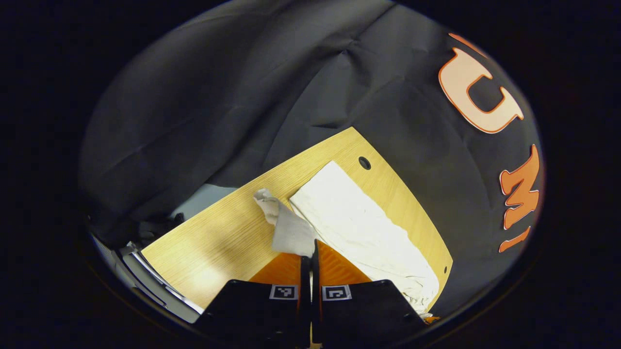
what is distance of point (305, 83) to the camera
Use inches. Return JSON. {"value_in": 15.7}
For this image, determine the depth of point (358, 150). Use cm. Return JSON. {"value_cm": 51.7}
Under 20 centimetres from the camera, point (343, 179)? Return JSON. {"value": false}
